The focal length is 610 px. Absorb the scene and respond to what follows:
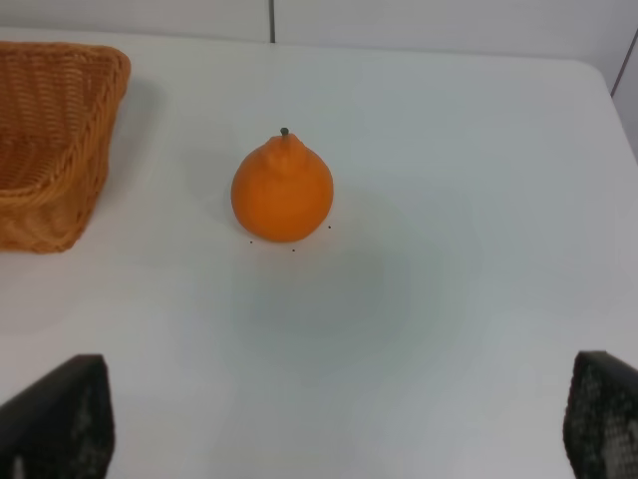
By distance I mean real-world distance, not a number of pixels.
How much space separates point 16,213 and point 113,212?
105 millimetres

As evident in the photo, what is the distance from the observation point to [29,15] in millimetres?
724

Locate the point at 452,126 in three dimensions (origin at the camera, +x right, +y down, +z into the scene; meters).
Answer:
(0.130, -0.113, 0.604)

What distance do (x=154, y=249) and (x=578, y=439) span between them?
16.69 inches

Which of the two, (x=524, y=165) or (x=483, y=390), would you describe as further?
(x=524, y=165)

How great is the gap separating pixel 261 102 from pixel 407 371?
0.332 m

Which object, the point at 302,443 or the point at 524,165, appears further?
the point at 524,165

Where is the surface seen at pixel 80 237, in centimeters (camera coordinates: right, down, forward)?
(-19.7, -0.3, 50.1)

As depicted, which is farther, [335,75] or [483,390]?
[335,75]

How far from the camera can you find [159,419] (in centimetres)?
40.0

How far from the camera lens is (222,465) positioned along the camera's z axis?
380 mm

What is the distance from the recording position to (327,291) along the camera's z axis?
468mm

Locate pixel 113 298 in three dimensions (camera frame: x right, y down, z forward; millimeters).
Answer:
(-157, 44, 462)

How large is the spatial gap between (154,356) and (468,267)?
9.79 inches

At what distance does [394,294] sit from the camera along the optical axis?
1.532ft

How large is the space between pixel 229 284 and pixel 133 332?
0.078 metres

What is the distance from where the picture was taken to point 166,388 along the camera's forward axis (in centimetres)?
41.4

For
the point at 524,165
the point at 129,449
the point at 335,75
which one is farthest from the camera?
the point at 335,75

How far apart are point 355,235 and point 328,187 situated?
4.9 cm

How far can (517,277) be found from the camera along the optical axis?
0.480 meters

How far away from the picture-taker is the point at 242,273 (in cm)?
47.9

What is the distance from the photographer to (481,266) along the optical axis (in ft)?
1.595

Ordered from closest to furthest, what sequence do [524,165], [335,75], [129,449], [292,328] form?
[129,449]
[292,328]
[524,165]
[335,75]
